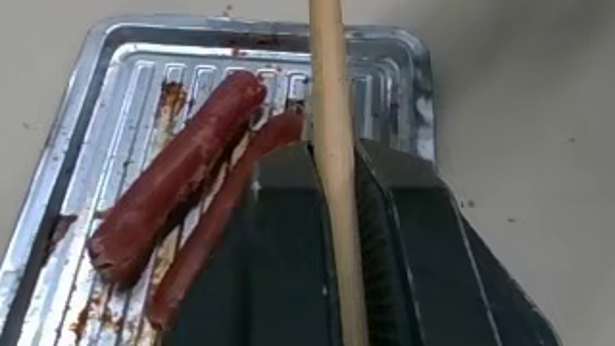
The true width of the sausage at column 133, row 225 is 1.8 centimetres.
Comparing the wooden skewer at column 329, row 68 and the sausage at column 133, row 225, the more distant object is the sausage.
